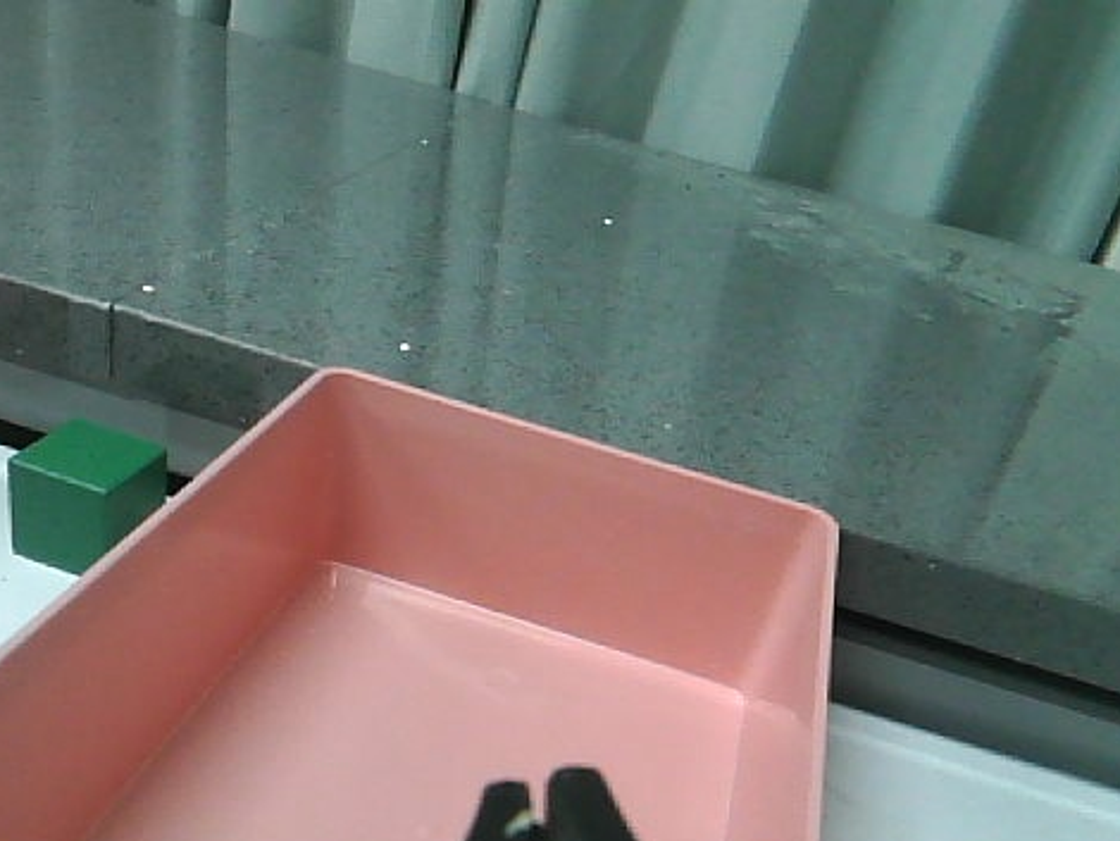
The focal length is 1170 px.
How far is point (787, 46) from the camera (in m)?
1.015
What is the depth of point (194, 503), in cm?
42.0
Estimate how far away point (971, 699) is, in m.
0.551
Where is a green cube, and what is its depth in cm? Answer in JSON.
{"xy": [84, 482], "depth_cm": 50.5}
